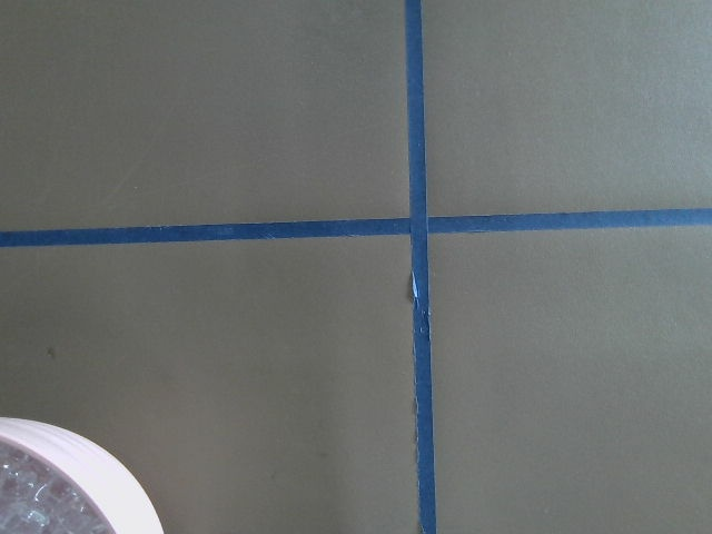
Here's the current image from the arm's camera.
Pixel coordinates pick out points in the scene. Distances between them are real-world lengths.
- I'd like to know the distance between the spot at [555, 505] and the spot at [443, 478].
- 70 millimeters
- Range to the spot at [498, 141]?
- 319 millimeters
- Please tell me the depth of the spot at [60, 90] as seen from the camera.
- 328 millimeters
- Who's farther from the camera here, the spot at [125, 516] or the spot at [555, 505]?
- The spot at [555, 505]
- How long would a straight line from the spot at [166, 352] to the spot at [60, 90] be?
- 181 millimeters
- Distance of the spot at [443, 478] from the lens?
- 314 millimeters
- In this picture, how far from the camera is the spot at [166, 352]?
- 321 millimeters
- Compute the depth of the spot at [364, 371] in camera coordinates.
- 316 millimeters
